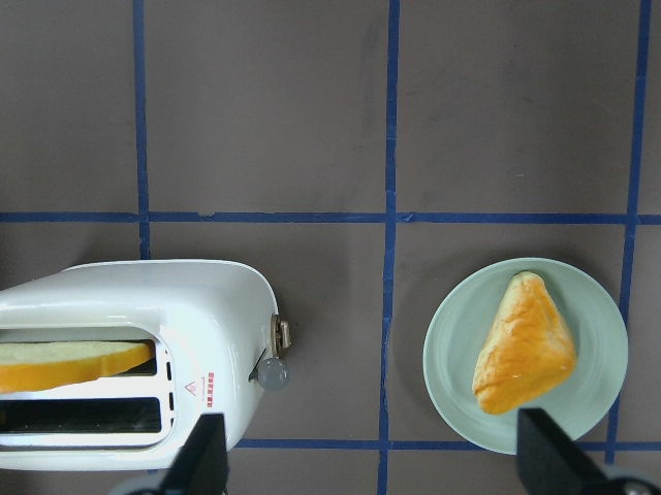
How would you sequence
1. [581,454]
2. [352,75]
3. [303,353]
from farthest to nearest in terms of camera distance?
[303,353] > [352,75] > [581,454]

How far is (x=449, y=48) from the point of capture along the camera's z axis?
1.491 ft

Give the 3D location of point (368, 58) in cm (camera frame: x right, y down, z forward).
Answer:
(3.4, -18.0, 45.6)

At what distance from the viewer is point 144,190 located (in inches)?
18.72

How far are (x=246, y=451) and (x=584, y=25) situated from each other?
539 mm

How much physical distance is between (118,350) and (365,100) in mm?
309

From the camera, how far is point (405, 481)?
0.507 metres

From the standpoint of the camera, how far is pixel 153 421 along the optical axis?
13.58 inches

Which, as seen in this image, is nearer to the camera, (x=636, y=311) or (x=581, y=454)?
(x=581, y=454)

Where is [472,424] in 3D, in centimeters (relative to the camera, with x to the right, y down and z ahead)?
(14.1, 17.9, 48.6)

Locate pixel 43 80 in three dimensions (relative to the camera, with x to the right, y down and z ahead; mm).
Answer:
(-280, -162, 464)

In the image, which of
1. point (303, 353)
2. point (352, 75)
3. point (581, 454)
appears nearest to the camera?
point (581, 454)

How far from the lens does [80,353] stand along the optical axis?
288mm

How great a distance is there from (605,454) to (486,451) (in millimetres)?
125

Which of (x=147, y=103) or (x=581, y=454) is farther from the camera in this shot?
(x=147, y=103)

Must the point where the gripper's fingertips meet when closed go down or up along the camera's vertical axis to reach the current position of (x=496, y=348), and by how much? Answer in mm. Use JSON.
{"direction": "down", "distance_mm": 36}

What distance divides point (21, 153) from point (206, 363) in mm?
318

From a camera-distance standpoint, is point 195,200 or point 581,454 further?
point 195,200

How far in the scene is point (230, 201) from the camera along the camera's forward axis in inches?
18.71

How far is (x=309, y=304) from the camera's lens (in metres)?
0.487

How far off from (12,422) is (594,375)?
51.4cm

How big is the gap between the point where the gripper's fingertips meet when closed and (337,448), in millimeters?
376

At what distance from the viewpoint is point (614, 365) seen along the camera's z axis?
1.547ft

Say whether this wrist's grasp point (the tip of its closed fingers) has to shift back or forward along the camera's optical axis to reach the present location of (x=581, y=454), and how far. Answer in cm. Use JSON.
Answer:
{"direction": "back", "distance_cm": 4.3}

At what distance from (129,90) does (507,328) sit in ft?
1.395

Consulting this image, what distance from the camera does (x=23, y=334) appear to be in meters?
0.330

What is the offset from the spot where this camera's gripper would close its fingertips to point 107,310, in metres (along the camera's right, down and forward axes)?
(-0.163, -0.015, 0.164)
